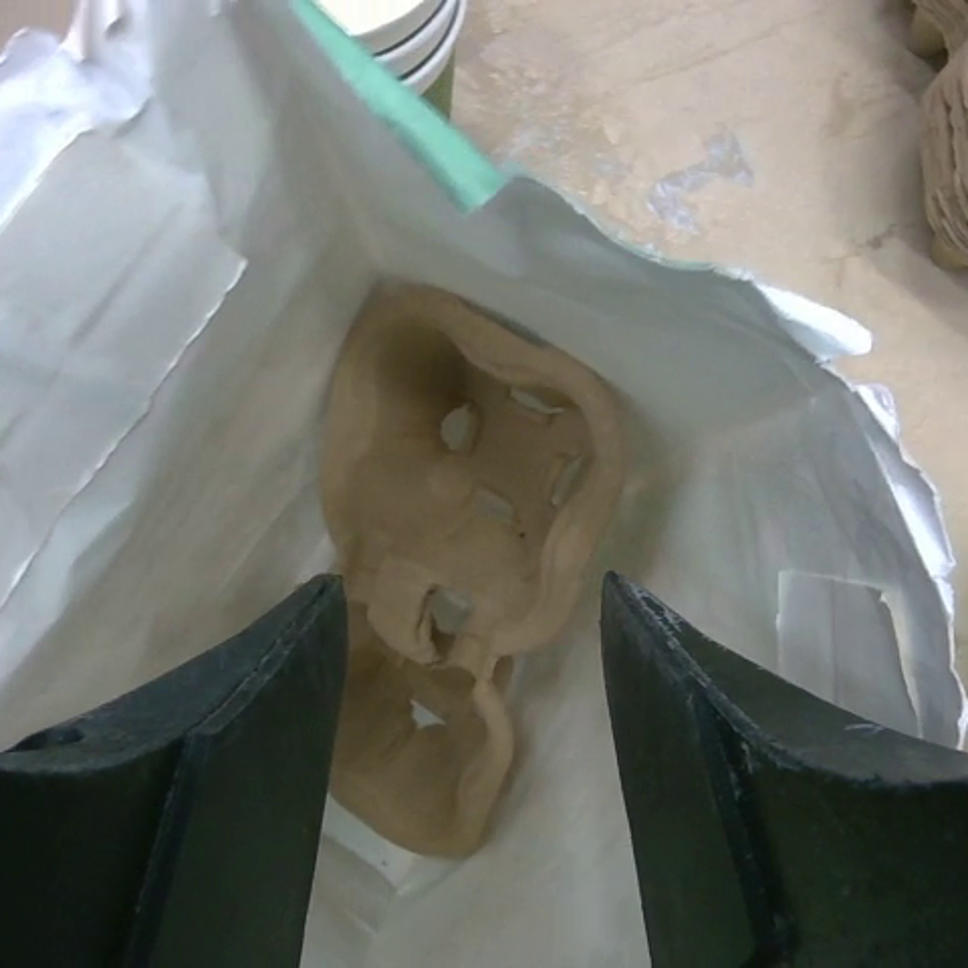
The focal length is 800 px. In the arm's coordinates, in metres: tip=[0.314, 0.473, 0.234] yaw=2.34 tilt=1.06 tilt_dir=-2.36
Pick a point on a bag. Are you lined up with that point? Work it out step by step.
Bag: at (144, 236)
Spot straight below the gripper: (483, 612)
Offset right in the image ≈ -0.058 m
Offset up in the image ≈ 0.061 m
Image right, in the arm's axes = (cos(yaw), sin(yaw)) = (cos(2.34), sin(2.34)) = (-0.696, 0.718)
Image up, in the arm's axes = (-sin(yaw), cos(yaw)) = (-0.718, -0.696)
Move = offset right * image right + offset up * image up = -0.058 * (-0.696, 0.718) + 0.061 * (-0.718, -0.696) = (-0.003, -0.084) m
Goal = tip + move = (0.314, 0.473) + (-0.003, -0.084) = (0.311, 0.389) m
Length of the move = sqrt((-0.003)^2 + (-0.084)^2) = 0.084 m
Lined up (within 0.02 m)? 0.084 >= 0.02, so no
